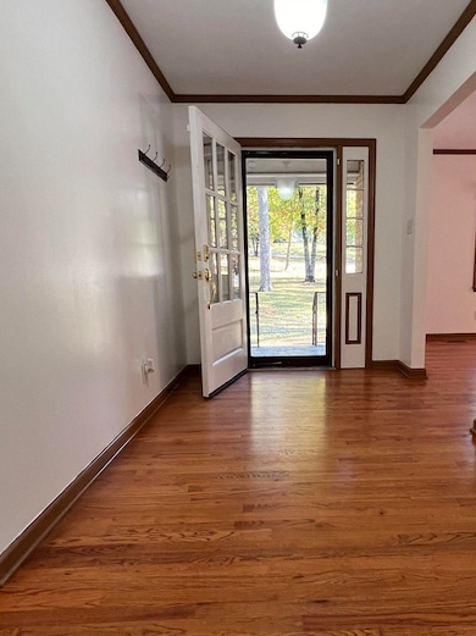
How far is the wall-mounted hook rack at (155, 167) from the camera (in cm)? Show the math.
Endpoints: (137, 151), (169, 178)
Real span: about 30.5 cm
Span in pixels = sqrt((169 - 137)^2 + (178 - 151)^2) = 42 px
Focal length: about 400 px
Depth = focal length * real span / span in pixels = 400 * 30.5 / 42 = 290.5 cm
